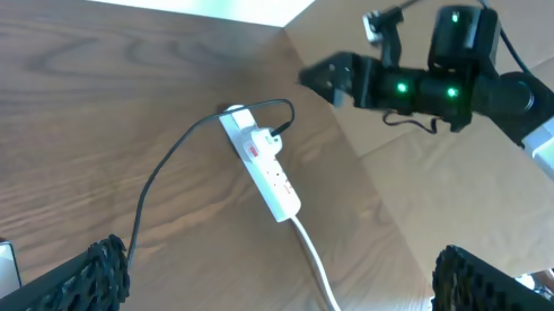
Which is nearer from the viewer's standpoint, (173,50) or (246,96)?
(173,50)

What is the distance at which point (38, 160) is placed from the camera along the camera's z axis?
14.65 inches

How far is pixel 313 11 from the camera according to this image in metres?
0.939

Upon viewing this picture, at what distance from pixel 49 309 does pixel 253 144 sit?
51.6 cm

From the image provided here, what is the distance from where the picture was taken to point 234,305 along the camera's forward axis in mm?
473

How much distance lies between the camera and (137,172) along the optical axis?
454 millimetres

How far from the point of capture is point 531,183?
77.8cm

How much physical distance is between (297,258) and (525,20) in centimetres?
65.3

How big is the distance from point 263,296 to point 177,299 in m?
0.139

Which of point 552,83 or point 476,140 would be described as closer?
point 552,83

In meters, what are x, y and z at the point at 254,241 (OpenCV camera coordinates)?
(-0.033, 0.128, 0.554)

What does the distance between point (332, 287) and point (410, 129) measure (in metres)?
0.445

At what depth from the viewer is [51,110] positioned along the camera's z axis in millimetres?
405

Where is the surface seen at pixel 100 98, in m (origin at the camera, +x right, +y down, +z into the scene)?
(-0.222, -0.072, 0.462)

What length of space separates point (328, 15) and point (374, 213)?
0.513m

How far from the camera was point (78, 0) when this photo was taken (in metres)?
0.506

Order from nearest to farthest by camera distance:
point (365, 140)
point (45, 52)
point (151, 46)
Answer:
1. point (45, 52)
2. point (151, 46)
3. point (365, 140)

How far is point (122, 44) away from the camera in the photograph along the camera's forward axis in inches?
20.91

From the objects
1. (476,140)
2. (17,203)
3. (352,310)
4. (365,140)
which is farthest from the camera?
(365,140)

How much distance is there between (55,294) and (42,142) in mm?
373

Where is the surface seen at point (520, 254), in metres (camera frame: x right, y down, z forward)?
(0.543, 0.220, 0.813)

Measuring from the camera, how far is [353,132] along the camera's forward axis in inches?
38.01

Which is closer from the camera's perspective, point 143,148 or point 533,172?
point 143,148
